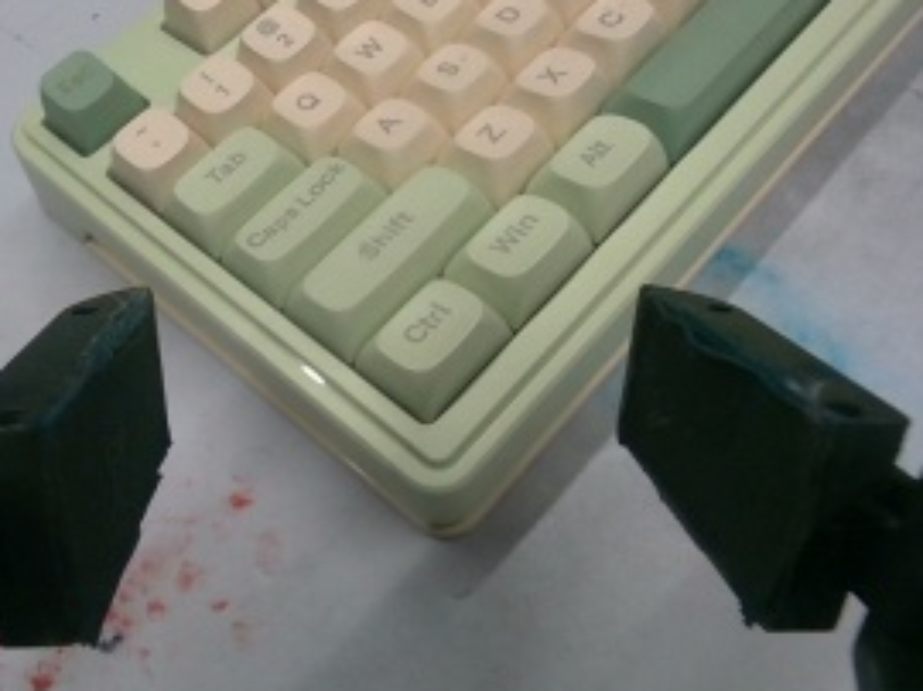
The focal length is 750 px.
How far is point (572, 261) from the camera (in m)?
0.134
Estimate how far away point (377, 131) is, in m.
0.148
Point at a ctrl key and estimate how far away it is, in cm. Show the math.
Location: (442, 336)
Edge pixels: (388, 396), (478, 298)
Size in the image = √((478 − 388)² + (396 − 298)²) = 133 px
Real size ≈ 2.3 cm
Distance = focal length × real size / size in the image = 750 × 2.3 / 133 = 13.0 cm
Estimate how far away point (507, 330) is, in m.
0.131
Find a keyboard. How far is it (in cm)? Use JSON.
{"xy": [394, 165], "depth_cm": 14.6}
